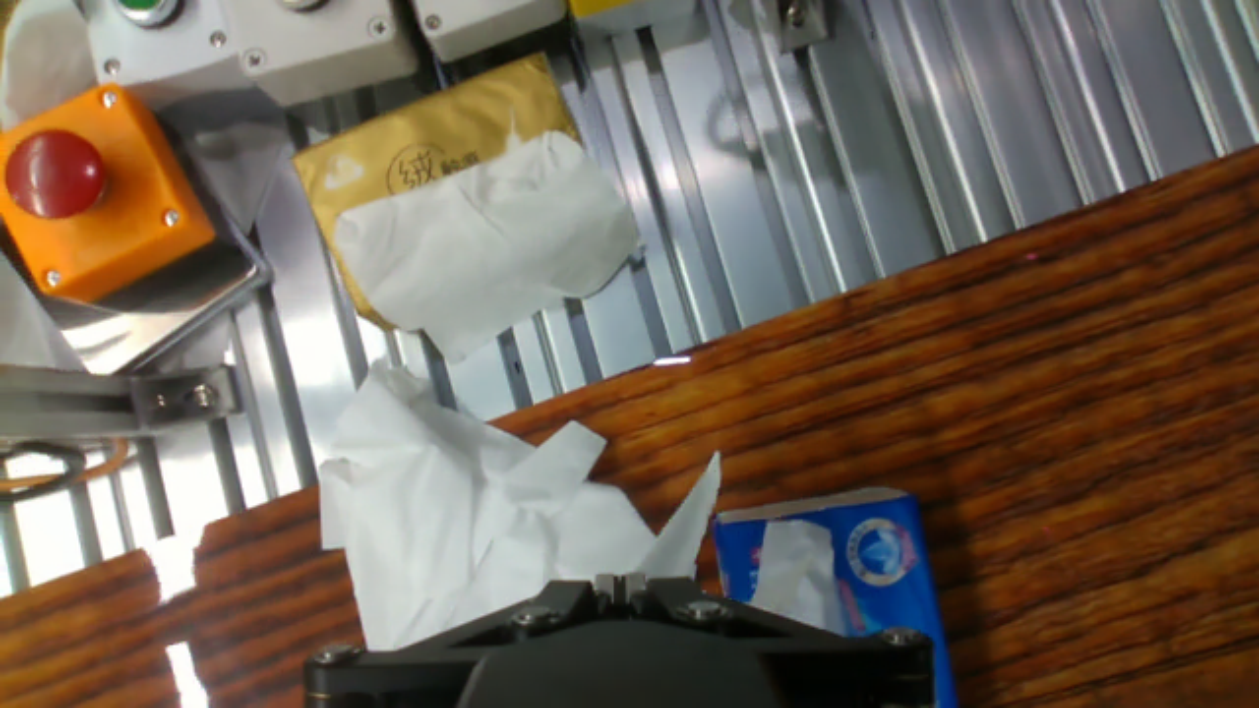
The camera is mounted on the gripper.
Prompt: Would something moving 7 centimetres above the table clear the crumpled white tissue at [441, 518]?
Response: Yes

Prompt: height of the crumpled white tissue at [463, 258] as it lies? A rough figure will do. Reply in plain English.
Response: Its top is 6 centimetres up.

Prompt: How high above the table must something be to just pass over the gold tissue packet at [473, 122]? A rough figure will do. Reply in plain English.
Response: Its top is 6 centimetres up.

